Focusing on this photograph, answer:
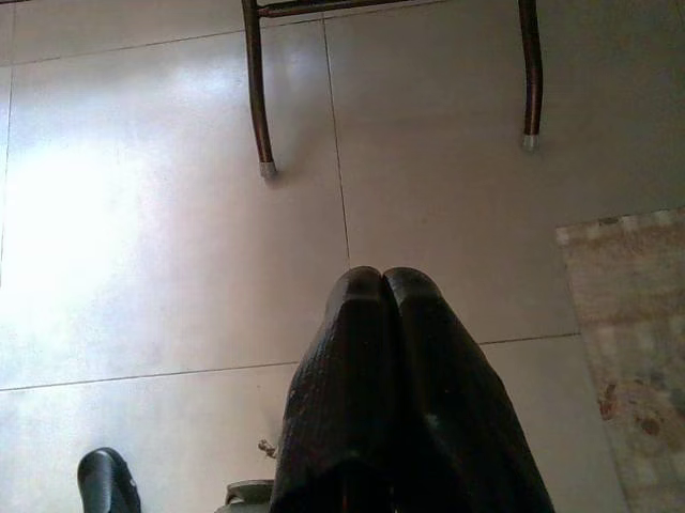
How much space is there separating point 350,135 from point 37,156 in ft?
1.827

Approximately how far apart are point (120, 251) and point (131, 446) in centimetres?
30.7

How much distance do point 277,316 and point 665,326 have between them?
59.3 centimetres

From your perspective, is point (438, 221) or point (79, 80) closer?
point (438, 221)

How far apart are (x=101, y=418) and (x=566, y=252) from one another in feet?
2.536

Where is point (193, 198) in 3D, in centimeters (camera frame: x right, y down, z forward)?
(-25.1, -8.8, 72.9)

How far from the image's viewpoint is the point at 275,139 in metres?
0.740

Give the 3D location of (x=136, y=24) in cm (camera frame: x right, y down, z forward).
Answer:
(-38.5, -42.5, 80.9)

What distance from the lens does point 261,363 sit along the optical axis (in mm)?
667

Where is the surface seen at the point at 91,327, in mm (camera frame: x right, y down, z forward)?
(-405, 125, 697)

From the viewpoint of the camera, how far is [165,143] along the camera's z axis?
753mm

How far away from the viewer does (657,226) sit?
2.239ft

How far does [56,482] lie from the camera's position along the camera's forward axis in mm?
653

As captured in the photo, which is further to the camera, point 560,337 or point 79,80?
point 79,80

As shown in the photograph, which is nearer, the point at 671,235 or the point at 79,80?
the point at 671,235

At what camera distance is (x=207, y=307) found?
0.690 meters

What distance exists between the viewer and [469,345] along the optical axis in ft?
0.224

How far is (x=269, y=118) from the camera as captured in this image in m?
0.751

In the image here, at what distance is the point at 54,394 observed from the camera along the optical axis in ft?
2.232

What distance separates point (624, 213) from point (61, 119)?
0.980 meters

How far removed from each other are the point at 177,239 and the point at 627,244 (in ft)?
2.382
